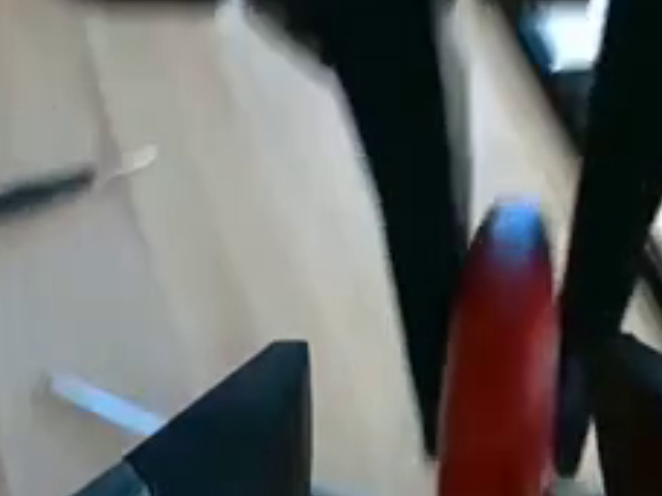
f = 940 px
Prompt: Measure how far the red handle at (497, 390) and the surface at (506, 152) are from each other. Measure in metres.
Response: roughly 0.544 metres

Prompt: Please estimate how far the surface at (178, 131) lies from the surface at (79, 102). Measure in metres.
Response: Just about 0.053 metres.

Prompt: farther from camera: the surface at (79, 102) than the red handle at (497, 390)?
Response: yes

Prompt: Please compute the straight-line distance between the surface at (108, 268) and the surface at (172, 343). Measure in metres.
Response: Somewhere around 0.045 metres.

